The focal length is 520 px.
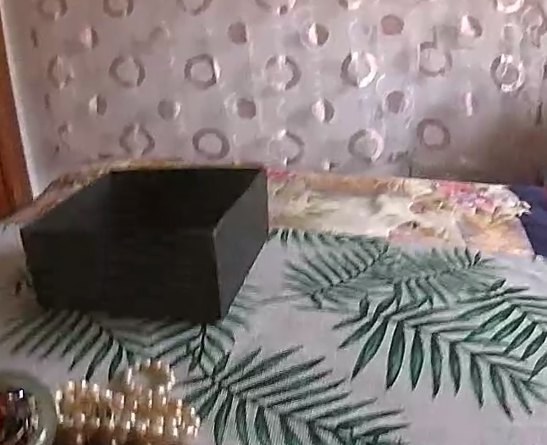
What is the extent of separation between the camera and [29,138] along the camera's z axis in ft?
7.619

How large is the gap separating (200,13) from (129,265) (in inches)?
78.81

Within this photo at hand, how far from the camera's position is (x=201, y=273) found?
278 mm

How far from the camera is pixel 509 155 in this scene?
207.2 cm

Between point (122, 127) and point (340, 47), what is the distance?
101.0cm

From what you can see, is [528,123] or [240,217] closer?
[240,217]

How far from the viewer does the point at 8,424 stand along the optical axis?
18.0 cm

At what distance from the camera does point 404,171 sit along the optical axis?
2.197 m

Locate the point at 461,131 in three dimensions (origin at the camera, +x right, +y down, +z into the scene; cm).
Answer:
(78.9, -40.9, 208.2)

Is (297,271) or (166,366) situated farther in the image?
(297,271)

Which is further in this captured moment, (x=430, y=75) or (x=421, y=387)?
(x=430, y=75)

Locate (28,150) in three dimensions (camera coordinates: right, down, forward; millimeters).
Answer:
(-1162, -399, 2341)

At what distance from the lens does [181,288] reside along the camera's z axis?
0.284 meters

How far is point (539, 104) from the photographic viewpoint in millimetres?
1973

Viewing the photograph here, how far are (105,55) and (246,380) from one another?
86.70 inches

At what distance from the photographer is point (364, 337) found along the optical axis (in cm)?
27.6

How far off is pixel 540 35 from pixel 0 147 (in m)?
2.036
